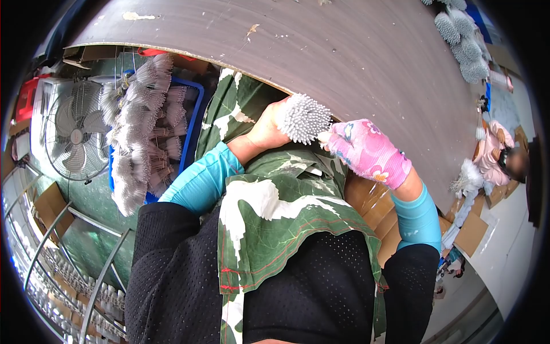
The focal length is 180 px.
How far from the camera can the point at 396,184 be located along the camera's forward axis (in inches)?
7.00

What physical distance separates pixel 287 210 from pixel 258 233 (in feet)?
0.19

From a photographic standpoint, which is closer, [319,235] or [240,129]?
[319,235]

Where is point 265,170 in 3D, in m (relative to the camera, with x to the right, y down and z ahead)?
(-0.012, -0.019, 0.294)

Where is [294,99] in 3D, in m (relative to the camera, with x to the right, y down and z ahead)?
(0.033, -0.120, 0.234)

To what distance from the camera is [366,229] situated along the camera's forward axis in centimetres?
14.5

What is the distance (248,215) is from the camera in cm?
17.8

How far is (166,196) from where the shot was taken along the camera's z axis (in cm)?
25.4

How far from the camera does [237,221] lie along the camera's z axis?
6.74 inches

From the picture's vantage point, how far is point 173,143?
628mm

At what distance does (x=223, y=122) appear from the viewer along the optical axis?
321 mm

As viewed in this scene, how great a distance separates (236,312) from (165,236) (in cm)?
13.5

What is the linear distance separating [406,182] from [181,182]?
1.087ft

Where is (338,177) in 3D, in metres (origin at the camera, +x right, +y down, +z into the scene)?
(0.153, -0.012, 0.384)

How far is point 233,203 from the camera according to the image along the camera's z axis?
0.608 ft

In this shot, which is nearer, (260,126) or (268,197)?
(268,197)

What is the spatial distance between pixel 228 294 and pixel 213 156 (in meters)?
0.22

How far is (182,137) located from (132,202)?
350mm

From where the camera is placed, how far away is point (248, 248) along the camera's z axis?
164mm

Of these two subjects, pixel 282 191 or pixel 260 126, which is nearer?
pixel 282 191

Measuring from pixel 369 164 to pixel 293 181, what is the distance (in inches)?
4.43
